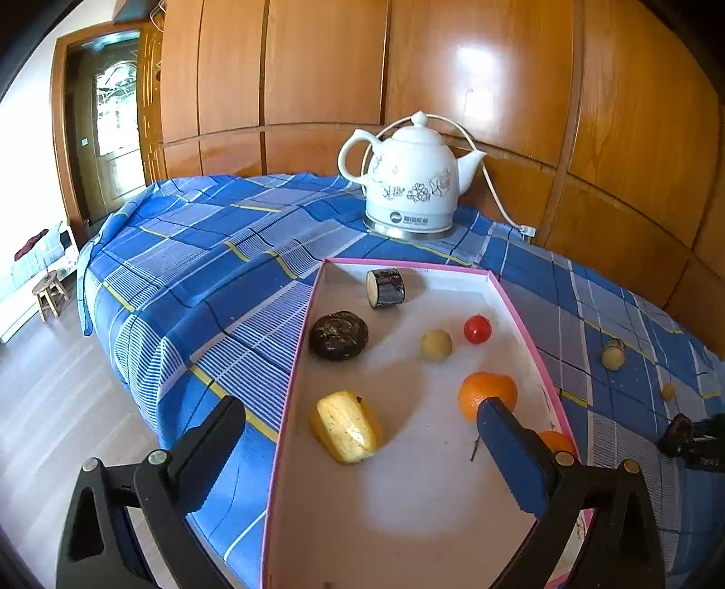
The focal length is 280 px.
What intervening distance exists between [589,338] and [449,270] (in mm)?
208

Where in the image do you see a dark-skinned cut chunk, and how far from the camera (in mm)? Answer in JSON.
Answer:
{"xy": [386, 288], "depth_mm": 249}

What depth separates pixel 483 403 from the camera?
0.10 meters

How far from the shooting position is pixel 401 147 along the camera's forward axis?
34.3 cm

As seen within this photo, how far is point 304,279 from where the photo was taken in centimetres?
31.1

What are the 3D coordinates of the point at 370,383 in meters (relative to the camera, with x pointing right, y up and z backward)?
(0.008, -0.050, -0.202)

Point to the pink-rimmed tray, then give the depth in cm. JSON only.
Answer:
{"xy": [290, 399], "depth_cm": 16.2}

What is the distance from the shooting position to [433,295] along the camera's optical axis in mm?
290

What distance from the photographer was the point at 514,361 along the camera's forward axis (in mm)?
219

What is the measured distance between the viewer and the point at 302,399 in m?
0.19

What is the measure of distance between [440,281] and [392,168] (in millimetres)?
186

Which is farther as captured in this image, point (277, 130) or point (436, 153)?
point (277, 130)

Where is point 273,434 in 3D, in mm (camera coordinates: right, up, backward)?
(-57, -78, -166)

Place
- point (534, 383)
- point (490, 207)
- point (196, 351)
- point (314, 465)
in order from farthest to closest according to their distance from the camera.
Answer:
point (490, 207)
point (196, 351)
point (534, 383)
point (314, 465)

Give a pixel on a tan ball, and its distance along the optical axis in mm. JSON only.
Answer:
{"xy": [436, 345], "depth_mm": 211}

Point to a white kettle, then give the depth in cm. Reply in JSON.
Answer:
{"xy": [410, 181], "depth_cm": 35.1}

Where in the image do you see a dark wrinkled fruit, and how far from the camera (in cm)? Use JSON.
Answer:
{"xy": [339, 335], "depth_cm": 20.8}

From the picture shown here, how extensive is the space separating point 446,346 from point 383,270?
93mm

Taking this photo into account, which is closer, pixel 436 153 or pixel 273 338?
pixel 273 338

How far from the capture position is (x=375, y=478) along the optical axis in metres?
0.15

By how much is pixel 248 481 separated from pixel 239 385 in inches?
2.92

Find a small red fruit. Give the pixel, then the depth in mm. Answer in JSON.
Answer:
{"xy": [477, 329], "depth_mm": 226}

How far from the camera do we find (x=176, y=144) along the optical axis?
833mm
